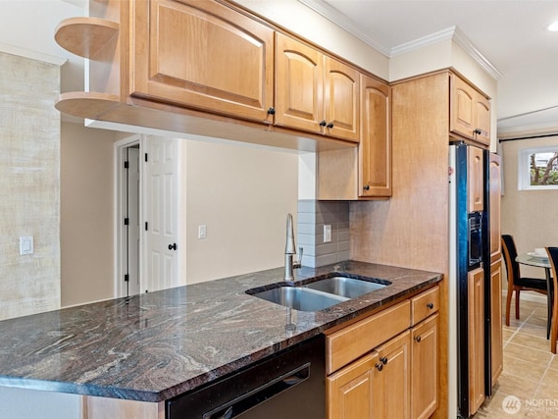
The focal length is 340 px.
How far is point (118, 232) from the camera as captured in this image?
470 centimetres

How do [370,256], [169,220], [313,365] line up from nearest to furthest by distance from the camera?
1. [313,365]
2. [370,256]
3. [169,220]

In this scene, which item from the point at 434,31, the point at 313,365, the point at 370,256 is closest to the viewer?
the point at 313,365

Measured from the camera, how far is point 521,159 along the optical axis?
4.75 metres

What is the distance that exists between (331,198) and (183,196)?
1641 millimetres

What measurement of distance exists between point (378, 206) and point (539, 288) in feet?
8.59

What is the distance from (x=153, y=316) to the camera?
4.34 feet

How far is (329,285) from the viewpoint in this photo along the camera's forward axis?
82.4 inches

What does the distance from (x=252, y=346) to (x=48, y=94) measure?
8.71 feet

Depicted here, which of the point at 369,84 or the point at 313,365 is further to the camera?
the point at 369,84

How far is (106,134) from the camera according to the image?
4681mm

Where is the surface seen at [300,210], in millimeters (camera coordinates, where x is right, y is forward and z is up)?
(147, 2336, -7)

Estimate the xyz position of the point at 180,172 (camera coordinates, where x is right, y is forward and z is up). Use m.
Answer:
(-0.93, 3.27, 0.35)

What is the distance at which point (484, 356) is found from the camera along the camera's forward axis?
2.30 m

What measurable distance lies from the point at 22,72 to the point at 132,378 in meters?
2.66

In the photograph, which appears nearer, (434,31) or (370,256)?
(434,31)

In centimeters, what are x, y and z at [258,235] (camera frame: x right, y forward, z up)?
(-24, 394, -30)

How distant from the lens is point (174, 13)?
3.99 ft

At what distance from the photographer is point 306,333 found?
117 cm

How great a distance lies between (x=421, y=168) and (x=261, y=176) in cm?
210

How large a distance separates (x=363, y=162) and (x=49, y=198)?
2335 mm

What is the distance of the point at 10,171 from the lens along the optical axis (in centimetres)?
244

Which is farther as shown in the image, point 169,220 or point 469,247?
point 169,220
